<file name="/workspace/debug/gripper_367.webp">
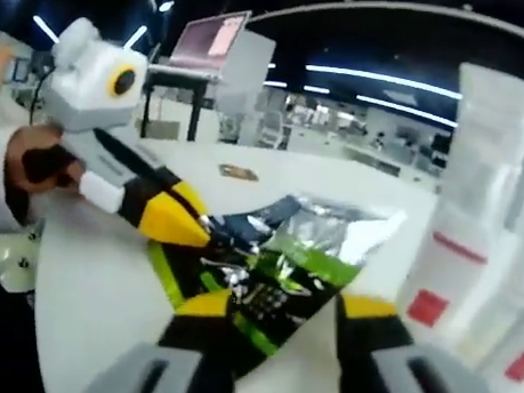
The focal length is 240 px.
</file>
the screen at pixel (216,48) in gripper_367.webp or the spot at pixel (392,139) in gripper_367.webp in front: the screen at pixel (216,48) in gripper_367.webp
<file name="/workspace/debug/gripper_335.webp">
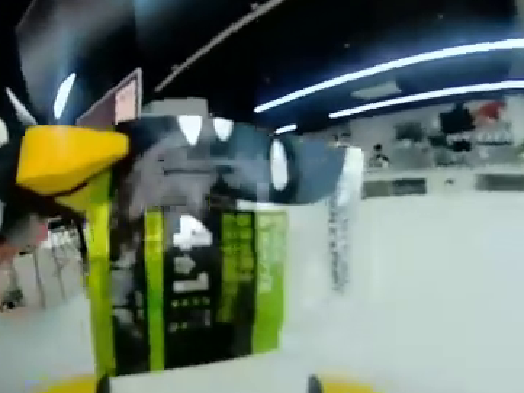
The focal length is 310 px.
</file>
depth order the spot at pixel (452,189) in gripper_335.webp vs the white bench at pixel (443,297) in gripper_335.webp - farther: the spot at pixel (452,189) in gripper_335.webp
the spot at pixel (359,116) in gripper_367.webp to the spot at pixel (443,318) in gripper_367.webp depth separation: 189.6 inches
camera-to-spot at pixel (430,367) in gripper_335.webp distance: 5.8 inches
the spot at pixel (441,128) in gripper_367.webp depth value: 152.7 inches
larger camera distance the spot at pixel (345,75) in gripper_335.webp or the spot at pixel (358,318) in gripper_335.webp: the spot at pixel (345,75) in gripper_335.webp
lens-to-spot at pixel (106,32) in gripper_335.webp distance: 22.0 inches
